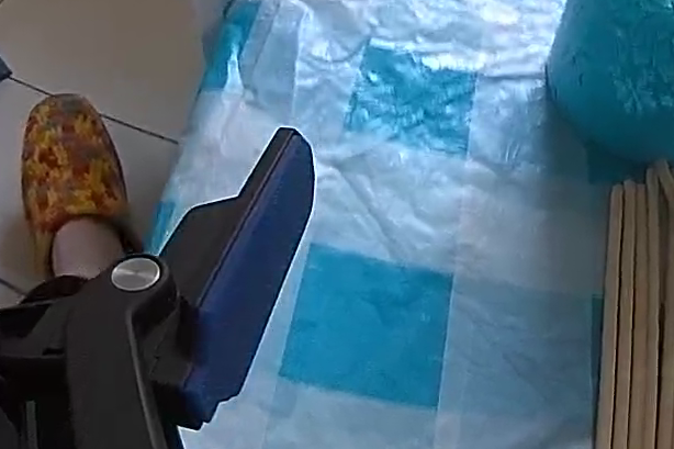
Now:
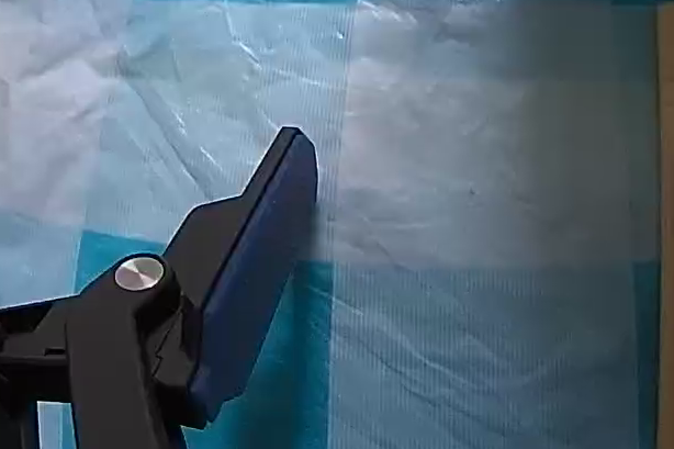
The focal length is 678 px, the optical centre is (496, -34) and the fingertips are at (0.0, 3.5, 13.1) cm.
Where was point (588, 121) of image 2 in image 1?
[573, 232]
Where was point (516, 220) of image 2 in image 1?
[538, 270]
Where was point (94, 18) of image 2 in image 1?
[317, 133]
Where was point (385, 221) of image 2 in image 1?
[480, 259]
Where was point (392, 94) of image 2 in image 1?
[484, 205]
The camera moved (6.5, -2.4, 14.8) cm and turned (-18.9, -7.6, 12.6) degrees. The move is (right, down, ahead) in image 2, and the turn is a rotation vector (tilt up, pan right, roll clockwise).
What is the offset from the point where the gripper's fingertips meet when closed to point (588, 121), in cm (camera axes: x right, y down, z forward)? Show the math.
Same point in image 1: (573, 232)
Lens distortion: too large to triangulate
Depth by eye: about 13.4 cm
Right of the camera = (x - centre x) * depth / focal length = (588 - 496) * 13.4 / 678 = 1.8 cm
Down from the camera = (y - centre y) * depth / focal length = (121 - (-34)) * 13.4 / 678 = 3.1 cm
From the fingertips = (right, down, depth) - fingertips = (1.8, 3.1, 13.4) - (0.0, 3.5, 13.1) = (1.8, -0.4, 0.3) cm
If I closed now, would that point be between the fingertips? yes
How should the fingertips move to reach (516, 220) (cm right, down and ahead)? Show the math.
Same point in image 1: (538, 270)
Lens distortion: too large to triangulate
Depth by eye: about 12.2 cm
Right of the camera: about 0.4 cm
Down from the camera: about 4.8 cm
From the fingertips = (right, down, depth) - fingertips = (0.4, 4.8, 12.2) - (0.0, 3.5, 13.1) = (0.4, 1.3, -0.9) cm
If I closed now, would that point be between the fingertips? maybe
